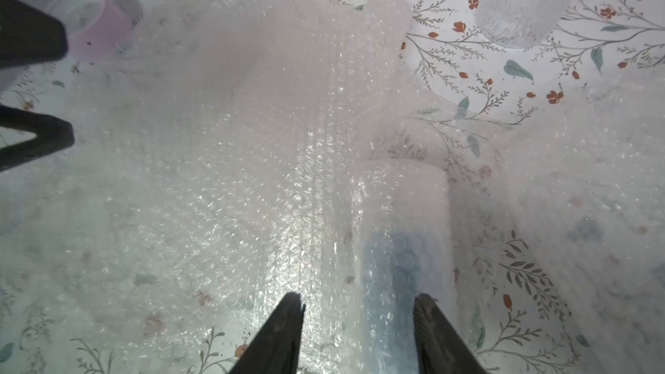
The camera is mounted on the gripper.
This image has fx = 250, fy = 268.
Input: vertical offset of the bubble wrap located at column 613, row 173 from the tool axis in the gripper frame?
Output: 0.8 inches down
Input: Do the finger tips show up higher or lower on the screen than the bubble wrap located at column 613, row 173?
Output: Lower
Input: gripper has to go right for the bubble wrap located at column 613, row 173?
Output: Yes
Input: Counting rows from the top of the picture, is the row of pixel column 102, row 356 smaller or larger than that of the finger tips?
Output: Larger
